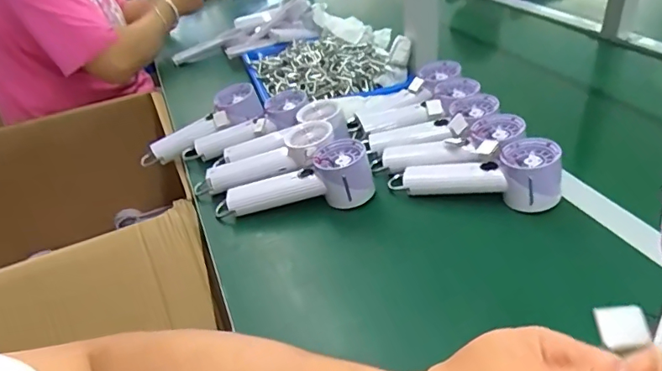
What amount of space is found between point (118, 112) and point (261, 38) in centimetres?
35.1

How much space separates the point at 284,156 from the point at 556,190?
326 millimetres

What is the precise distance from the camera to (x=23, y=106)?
1169 mm

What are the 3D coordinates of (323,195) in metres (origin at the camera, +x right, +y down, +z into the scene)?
(-0.008, 0.013, 0.587)

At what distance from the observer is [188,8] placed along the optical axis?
3.857ft

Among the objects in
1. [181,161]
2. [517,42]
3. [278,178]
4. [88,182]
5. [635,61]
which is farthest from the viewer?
[517,42]

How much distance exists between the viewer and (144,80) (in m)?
1.260

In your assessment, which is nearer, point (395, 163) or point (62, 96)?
point (395, 163)

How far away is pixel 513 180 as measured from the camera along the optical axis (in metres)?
0.528

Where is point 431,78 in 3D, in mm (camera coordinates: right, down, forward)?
(154, -162, 740)

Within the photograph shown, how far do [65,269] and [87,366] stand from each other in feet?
1.063

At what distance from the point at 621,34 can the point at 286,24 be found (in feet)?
2.229

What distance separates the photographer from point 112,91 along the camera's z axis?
1.106 meters

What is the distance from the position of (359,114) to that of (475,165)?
0.225 m

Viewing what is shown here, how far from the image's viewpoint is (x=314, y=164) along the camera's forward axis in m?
0.580

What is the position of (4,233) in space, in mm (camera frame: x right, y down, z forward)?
(-676, 102, 1035)

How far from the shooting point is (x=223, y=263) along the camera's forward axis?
56.0cm

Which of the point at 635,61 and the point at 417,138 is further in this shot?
the point at 635,61

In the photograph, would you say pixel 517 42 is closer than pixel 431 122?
No

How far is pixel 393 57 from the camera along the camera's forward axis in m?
0.791

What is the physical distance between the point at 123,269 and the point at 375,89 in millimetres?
464

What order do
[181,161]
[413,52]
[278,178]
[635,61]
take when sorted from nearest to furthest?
1. [278,178]
2. [181,161]
3. [413,52]
4. [635,61]

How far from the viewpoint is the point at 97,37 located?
97.2cm
